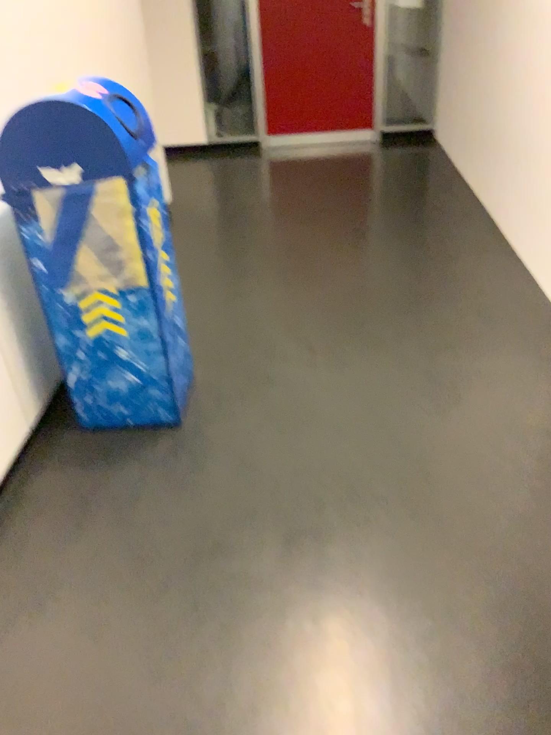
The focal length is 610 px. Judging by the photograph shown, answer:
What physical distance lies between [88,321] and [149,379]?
0.90 feet

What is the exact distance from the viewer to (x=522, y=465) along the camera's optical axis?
189 centimetres

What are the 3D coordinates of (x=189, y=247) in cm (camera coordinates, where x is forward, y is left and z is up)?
(363, 50, 67)

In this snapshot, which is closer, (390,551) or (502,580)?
(502,580)

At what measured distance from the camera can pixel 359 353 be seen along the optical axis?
2.53m

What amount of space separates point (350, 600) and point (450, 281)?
1.91m

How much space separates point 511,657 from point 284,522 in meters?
0.67

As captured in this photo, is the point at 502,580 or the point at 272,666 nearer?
the point at 272,666

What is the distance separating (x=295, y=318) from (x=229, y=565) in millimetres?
1394

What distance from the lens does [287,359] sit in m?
2.53

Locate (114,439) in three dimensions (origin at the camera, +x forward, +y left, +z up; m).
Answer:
(2.14, 0.56, -0.28)

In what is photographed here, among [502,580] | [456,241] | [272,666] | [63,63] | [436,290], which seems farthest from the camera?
[456,241]

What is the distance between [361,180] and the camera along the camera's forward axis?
15.1ft

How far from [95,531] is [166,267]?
0.82 meters

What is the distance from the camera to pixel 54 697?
1.38 metres

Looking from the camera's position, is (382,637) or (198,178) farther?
(198,178)

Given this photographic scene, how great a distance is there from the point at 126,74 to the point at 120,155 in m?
1.92

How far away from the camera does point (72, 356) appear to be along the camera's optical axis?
2.06m

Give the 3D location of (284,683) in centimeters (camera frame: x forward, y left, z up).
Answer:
(136, -2, -72)

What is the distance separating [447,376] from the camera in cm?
234

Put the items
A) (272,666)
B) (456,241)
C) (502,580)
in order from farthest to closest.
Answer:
(456,241)
(502,580)
(272,666)

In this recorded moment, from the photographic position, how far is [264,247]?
140 inches

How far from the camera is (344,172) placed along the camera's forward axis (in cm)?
484
